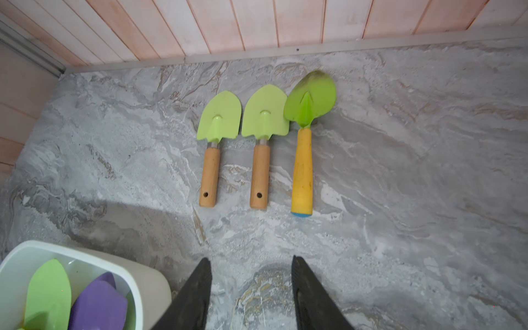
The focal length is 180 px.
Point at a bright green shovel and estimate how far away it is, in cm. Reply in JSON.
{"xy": [219, 125], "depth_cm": 28.6}
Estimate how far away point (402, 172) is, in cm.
21.8
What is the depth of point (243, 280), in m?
0.230
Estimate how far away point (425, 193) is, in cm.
20.7
